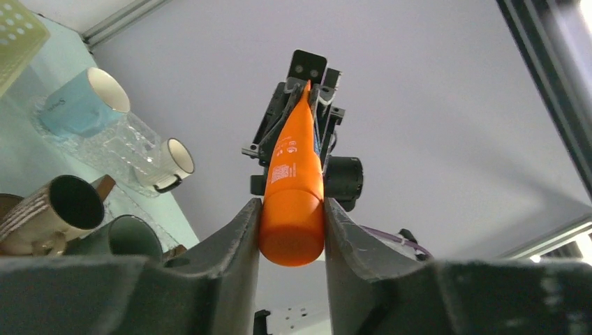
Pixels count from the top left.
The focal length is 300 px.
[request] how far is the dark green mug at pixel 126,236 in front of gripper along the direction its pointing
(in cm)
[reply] About 10.7 cm.
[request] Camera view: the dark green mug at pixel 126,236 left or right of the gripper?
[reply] Left, as far as I can tell.
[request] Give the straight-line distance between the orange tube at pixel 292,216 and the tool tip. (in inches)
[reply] approx 0.9 in
